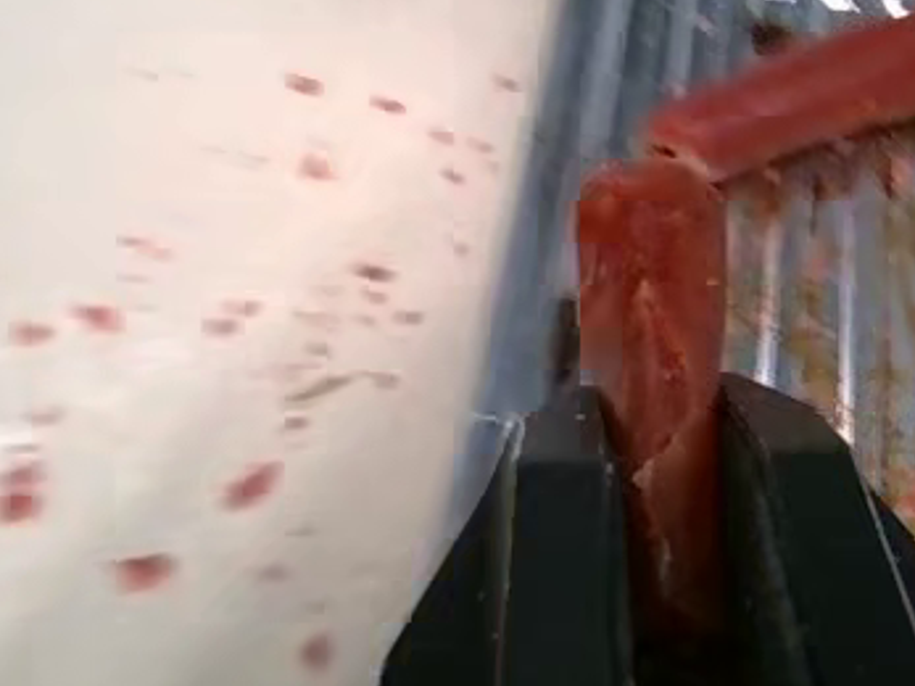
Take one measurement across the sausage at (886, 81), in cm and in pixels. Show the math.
True size ≈ 1.6 cm
Endpoints: (867, 28), (901, 120)
Size in the image = √((901 − 867)² + (120 − 28)²) = 98 px
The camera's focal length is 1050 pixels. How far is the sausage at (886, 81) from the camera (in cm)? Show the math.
Depth = focal length × true size ÷ size in the image = 1050 × 1.6 ÷ 98 = 17.1 cm
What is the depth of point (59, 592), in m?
0.140
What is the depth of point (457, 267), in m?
0.168
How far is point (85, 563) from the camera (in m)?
0.142
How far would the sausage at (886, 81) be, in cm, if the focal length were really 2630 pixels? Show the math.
Depth = focal length × true size ÷ size in the image = 2630 × 1.6 ÷ 98 = 42.9 cm
